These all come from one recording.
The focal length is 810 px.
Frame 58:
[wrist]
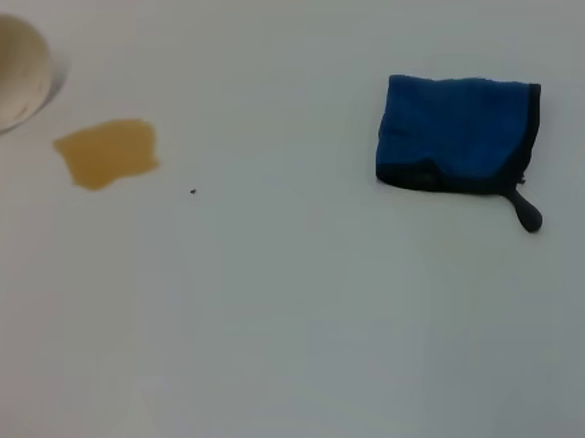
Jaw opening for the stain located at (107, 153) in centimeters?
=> 6.9 cm.
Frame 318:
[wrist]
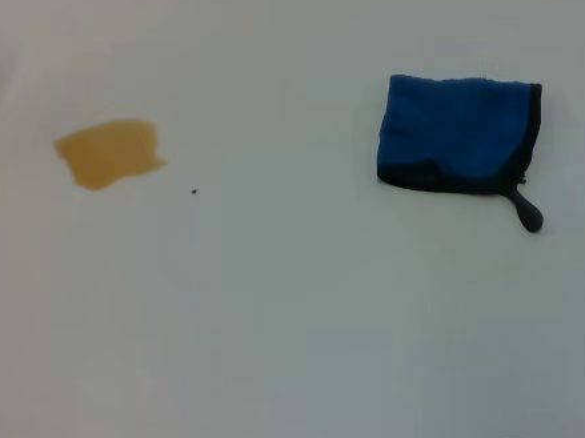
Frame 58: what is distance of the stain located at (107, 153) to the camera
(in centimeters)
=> 61.4 cm.
